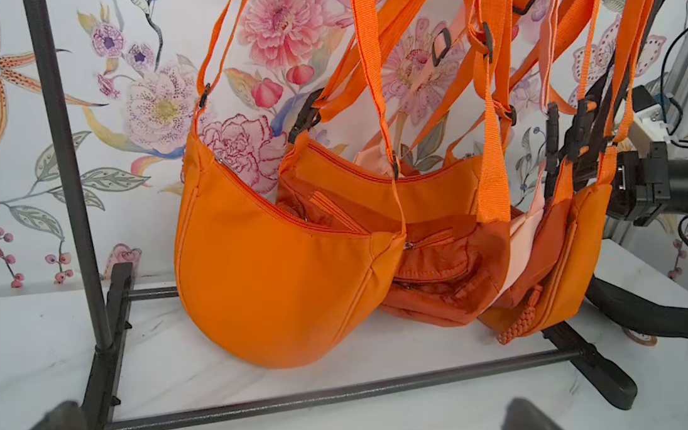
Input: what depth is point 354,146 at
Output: 65.3 cm
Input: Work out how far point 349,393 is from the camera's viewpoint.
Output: 47.6 cm
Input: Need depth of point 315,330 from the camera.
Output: 42.7 cm
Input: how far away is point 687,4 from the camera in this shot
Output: 73.0 cm
